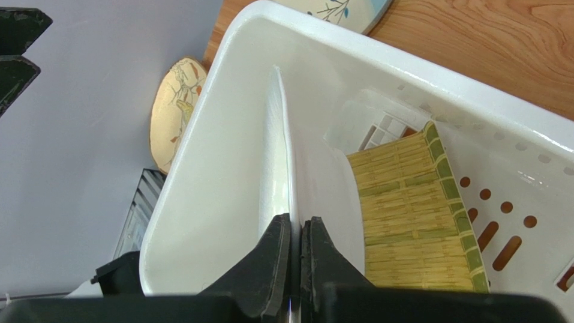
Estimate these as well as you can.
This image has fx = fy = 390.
Relative to the point at x=224, y=150, the point at x=195, y=4 is further back by 33.0 cm.
The distance between the lens and the point at x=219, y=112 is 34.0 cm.
The depth at the woven plate located at x=411, y=209 is 31.7 cm.
Of the point at x=67, y=233 and the point at x=550, y=51, the one in front from the camera's view is the point at x=550, y=51.
Along the camera's viewing axis, the point at x=0, y=294 is 70.5 cm out.
By my estimate, the point at x=566, y=281 is 24.9 cm from the camera.
